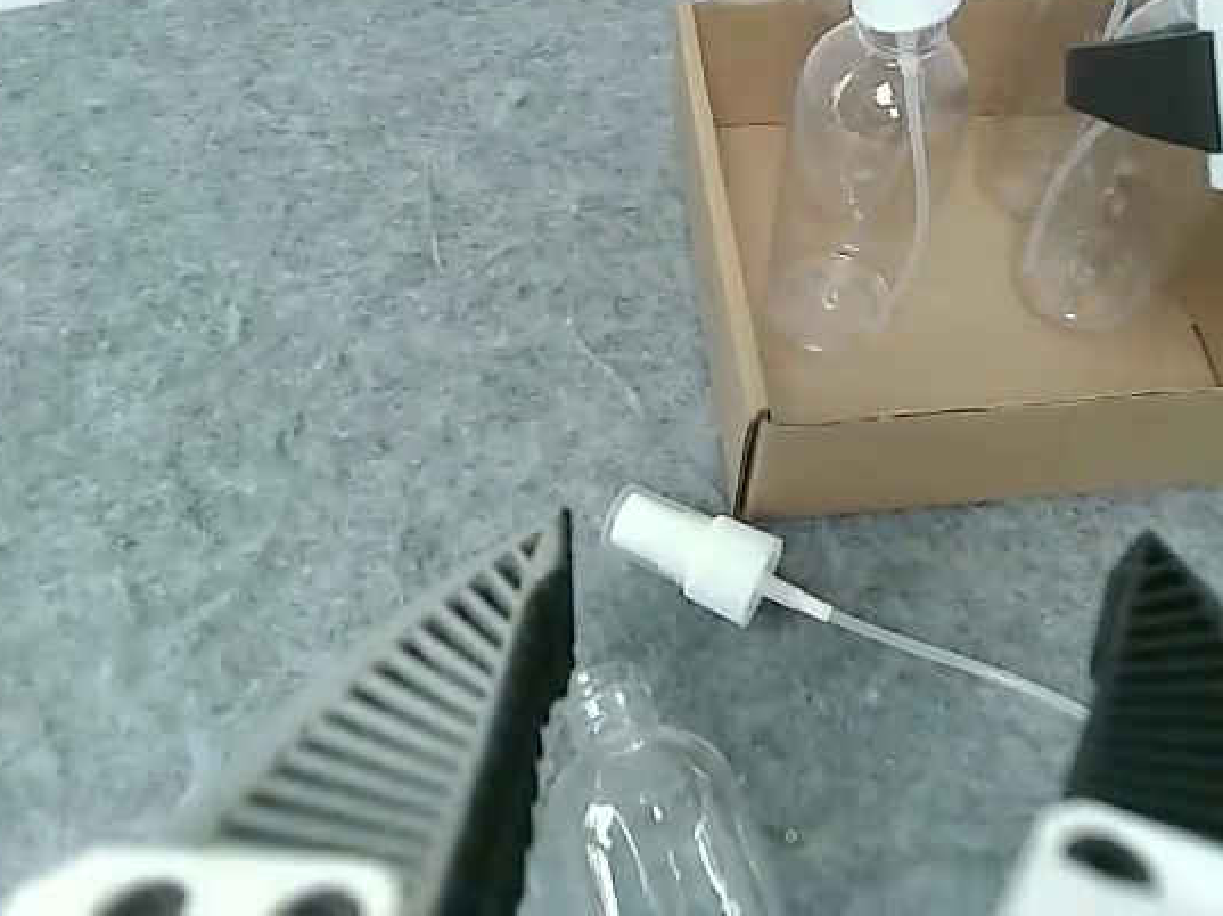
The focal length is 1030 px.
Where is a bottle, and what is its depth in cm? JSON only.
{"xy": [880, 117], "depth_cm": 23.4}
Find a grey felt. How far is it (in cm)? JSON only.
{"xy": [256, 402], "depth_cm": 28.9}
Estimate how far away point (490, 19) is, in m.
0.394
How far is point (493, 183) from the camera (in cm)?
34.1
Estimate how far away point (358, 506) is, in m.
0.270
